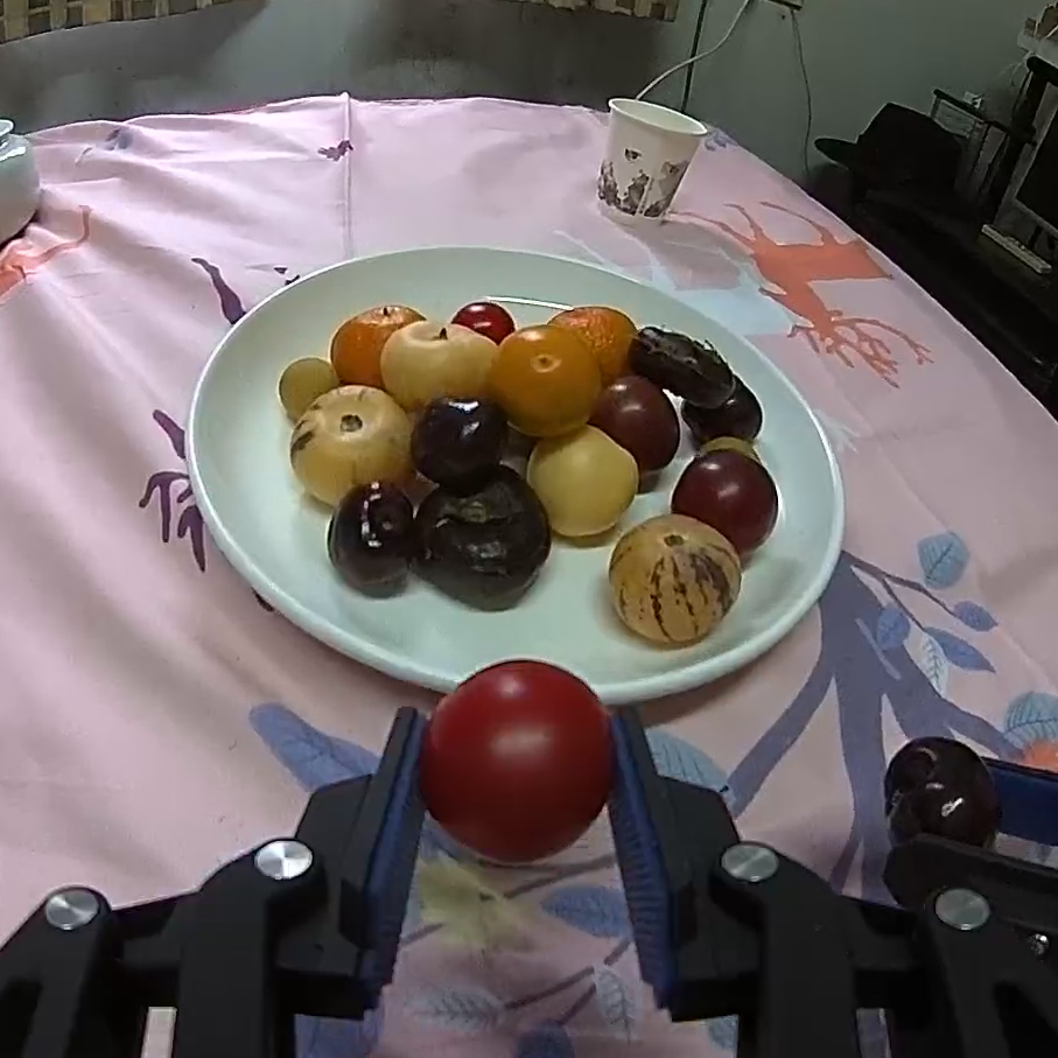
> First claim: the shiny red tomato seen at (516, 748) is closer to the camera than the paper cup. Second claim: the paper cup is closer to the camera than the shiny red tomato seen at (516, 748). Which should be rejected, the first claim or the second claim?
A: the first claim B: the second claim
B
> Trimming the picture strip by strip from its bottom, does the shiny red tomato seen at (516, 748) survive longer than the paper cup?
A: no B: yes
A
